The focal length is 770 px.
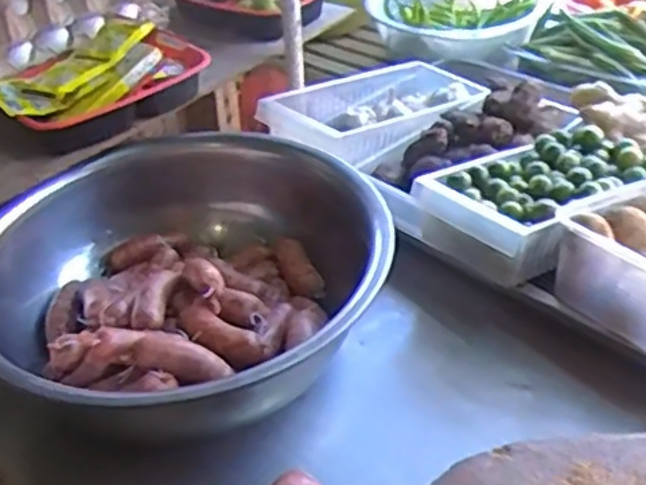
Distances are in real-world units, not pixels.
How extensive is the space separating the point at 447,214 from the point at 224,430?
0.30 metres

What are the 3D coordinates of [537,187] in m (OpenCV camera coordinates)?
(0.206, -0.052, 0.751)

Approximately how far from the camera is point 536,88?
0.95 m

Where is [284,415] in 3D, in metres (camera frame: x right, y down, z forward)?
(-0.032, 0.146, 0.649)

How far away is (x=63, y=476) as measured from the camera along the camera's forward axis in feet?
2.06

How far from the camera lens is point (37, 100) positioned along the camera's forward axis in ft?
2.51

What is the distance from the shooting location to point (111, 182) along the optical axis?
79.7cm

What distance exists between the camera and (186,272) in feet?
2.33

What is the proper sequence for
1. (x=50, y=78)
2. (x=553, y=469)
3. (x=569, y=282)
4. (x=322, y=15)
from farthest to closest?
(x=322, y=15) → (x=50, y=78) → (x=569, y=282) → (x=553, y=469)

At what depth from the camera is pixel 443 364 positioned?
0.76 metres

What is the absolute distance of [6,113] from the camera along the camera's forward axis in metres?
0.75

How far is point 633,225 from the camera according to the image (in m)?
0.71

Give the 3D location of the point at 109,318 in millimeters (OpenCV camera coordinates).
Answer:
(-186, 66, 667)

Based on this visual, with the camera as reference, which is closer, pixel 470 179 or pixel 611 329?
pixel 611 329

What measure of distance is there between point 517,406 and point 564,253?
15.0 cm

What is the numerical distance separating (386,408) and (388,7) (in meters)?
0.74

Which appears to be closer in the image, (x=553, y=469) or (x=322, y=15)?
(x=553, y=469)

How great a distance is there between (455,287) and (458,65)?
467 mm

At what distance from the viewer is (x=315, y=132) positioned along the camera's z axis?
34.35 inches

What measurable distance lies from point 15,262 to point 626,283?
0.56 m

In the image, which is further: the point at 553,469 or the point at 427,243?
the point at 427,243

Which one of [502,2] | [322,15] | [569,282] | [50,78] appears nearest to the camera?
[569,282]

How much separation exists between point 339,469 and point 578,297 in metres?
0.26
